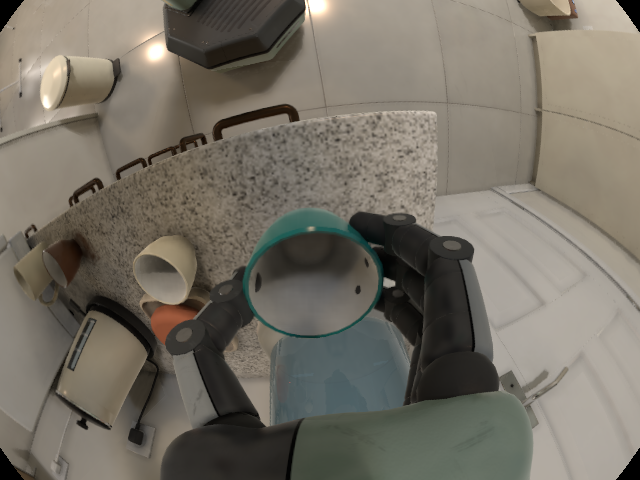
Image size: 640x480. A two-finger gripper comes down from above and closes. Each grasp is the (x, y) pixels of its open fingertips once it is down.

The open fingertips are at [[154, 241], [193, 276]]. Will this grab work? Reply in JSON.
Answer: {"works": false, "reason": "too_narrow"}

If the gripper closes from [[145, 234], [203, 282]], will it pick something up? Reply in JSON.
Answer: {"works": true}

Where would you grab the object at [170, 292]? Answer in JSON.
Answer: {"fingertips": [[141, 240], [200, 286]]}

